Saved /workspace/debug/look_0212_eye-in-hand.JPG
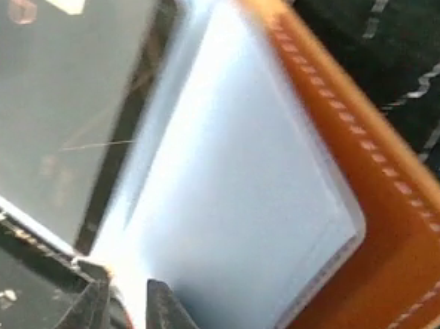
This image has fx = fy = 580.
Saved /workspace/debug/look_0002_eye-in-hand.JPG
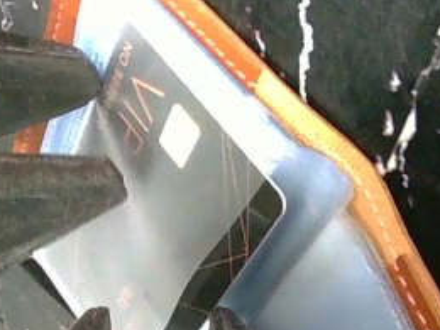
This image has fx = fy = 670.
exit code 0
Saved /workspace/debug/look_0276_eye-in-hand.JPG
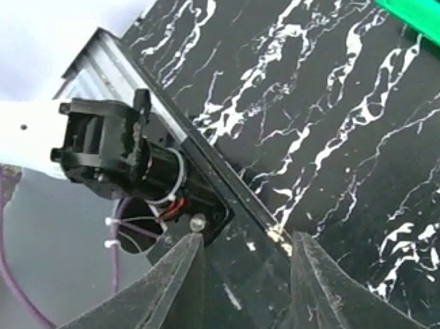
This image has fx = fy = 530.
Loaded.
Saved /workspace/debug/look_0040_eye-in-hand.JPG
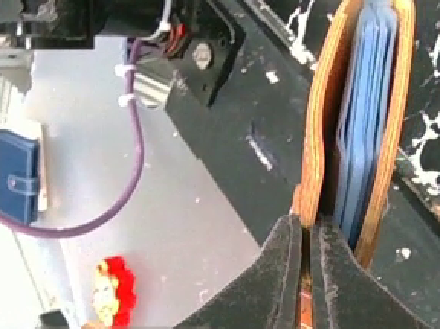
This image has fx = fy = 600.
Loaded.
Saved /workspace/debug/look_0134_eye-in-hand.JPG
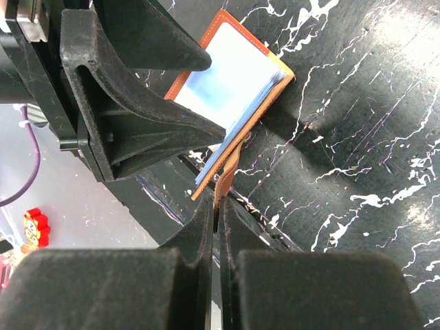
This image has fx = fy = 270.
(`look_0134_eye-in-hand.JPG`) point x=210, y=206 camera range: 13 cm
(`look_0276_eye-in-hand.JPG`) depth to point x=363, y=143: 47 cm
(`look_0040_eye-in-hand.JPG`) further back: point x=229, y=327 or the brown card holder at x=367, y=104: the brown card holder at x=367, y=104
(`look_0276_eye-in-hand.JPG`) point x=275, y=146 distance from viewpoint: 53 cm
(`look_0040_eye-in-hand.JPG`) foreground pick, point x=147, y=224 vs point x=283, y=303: point x=283, y=303
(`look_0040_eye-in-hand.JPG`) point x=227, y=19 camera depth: 42 cm
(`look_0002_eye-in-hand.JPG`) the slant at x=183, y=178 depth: 14 cm
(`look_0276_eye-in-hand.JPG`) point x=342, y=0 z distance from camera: 54 cm
